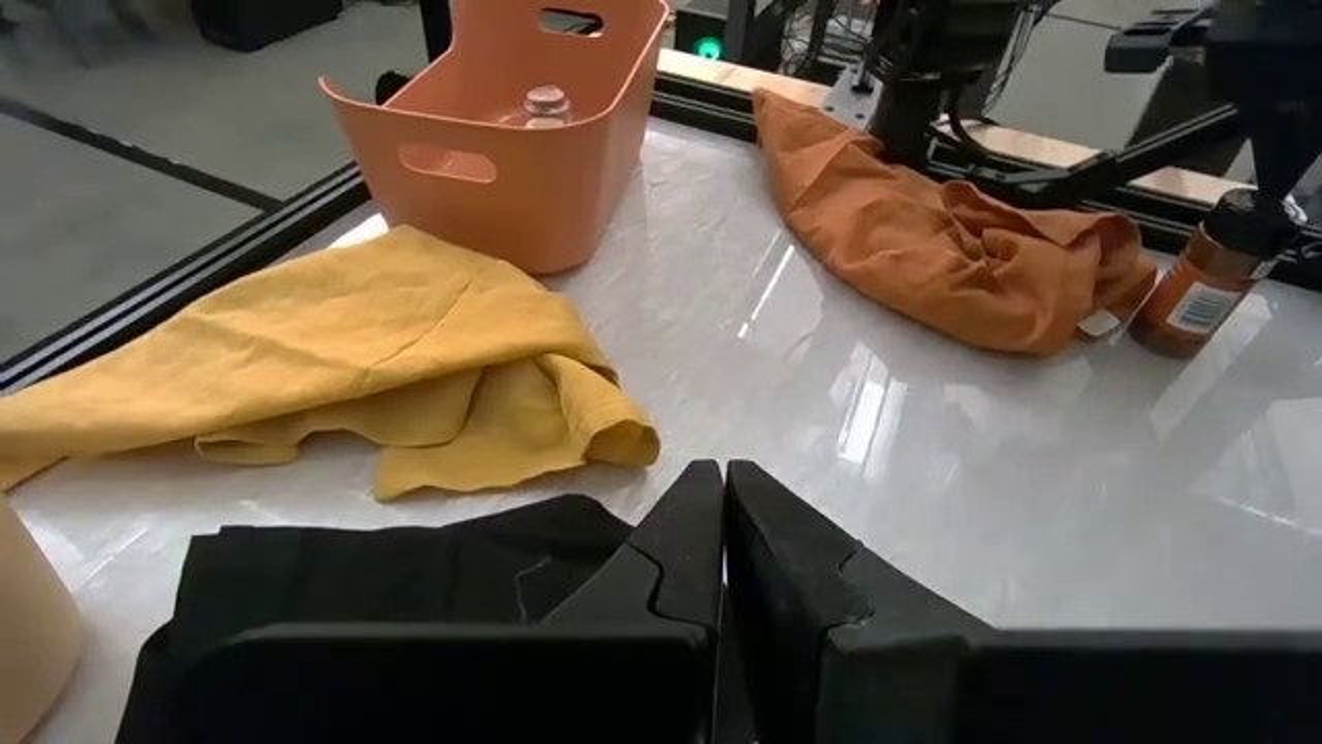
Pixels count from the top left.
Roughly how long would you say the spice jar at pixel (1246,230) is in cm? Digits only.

11.1

